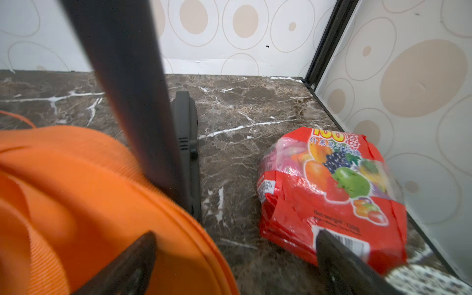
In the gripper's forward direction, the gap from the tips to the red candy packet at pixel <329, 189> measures 0.07 meters.
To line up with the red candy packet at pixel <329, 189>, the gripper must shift right.
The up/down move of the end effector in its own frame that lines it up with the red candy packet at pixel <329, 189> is 0.03 meters down.
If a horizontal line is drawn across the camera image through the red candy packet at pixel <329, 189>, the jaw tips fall below it.
